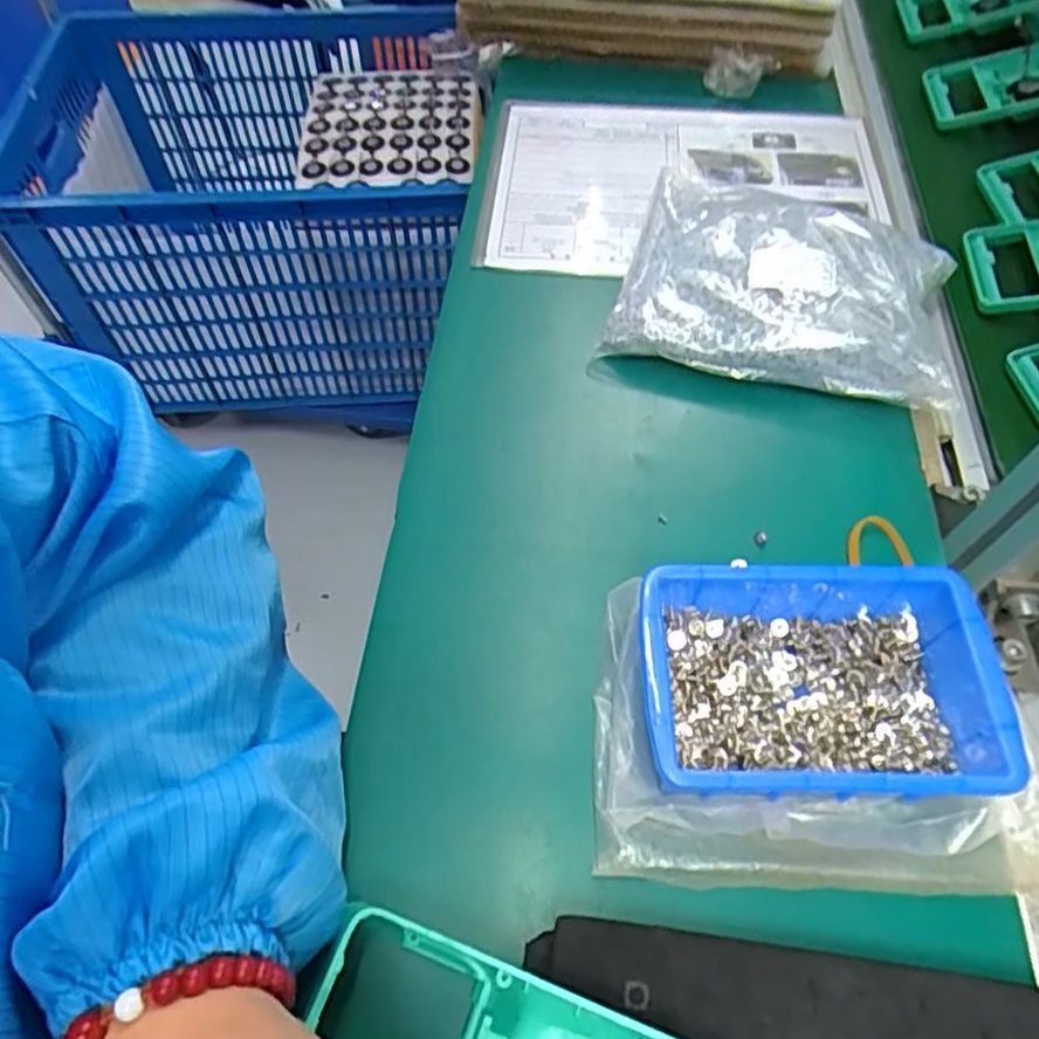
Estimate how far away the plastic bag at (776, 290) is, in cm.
48.4
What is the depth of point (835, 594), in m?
0.303
